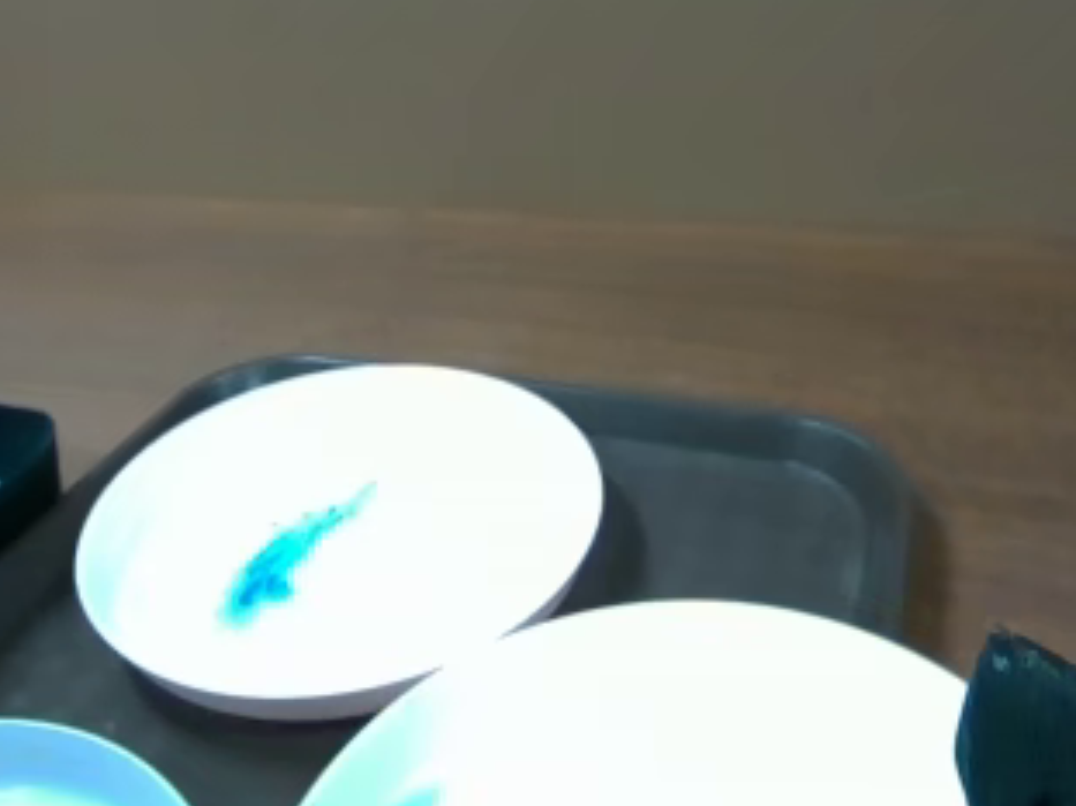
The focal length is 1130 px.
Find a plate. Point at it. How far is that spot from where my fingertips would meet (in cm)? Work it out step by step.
Where the fingertips would meet: pixel (419, 685), depth ≈ 9.5 cm
Plate: pixel (344, 530), depth ≈ 40.8 cm
Forward = object depth - fingertip depth = 40.8 - 9.5 = 31.3 cm
Right of the fingertips ≈ -2.8 cm
Down from the fingertips ≈ 5.9 cm
Distance = √(forward² + right² + down²) = √(31.3² + (-2.8)² + 5.9²) = 32.0 cm
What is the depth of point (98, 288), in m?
0.66
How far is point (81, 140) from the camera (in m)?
0.80
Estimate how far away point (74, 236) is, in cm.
73.7
